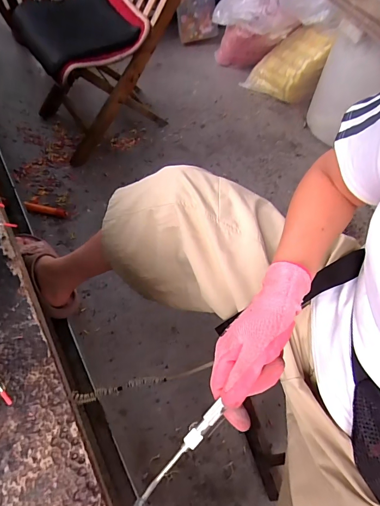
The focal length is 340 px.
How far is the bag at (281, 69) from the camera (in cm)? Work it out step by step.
Edges: (306, 26), (277, 99)
Actual size ≈ 33.0 cm
Size in pixels = √((306 − 277)² + (99 − 26)²) = 79 px
Depth = focal length × actual size / size in pixels = 340 × 33.0 / 79 = 142.0 cm
